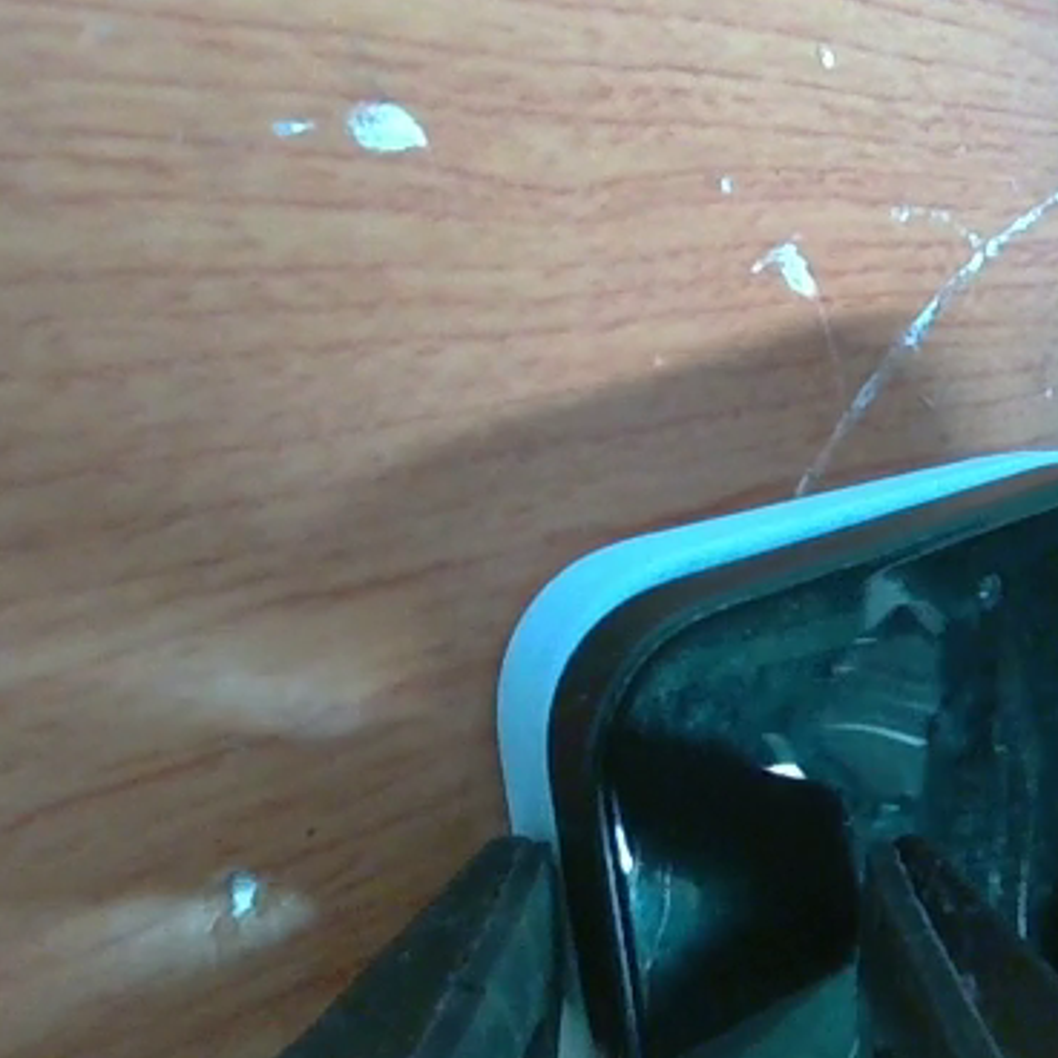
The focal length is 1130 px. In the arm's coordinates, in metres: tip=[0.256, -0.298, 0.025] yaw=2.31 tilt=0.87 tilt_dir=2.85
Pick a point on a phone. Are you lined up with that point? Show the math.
Phone: pixel (771, 691)
Going straight down, the gripper lands at: (711, 906)
Offset right in the picture: about 0.001 m
Offset up in the picture: about 0.019 m
Picture right, in the arm's axes = (cos(yaw), sin(yaw)) = (cos(2.31), sin(2.31)) = (-0.674, 0.739)
Picture up, in the arm's axes = (-sin(yaw), cos(yaw)) = (-0.739, -0.674)
Move = offset right * picture right + offset up * picture up = 0.001 * (-0.674, 0.739) + 0.019 * (-0.739, -0.674) = (-0.015, -0.012) m
Goal = tip + move = (0.256, -0.298) + (-0.015, -0.012) = (0.241, -0.310) m
Distance to move = sqrt((-0.015)^2 + (-0.012)^2) = 0.019 m
Lined up (within 0.02 m)? 0.019 < 0.02, so yes
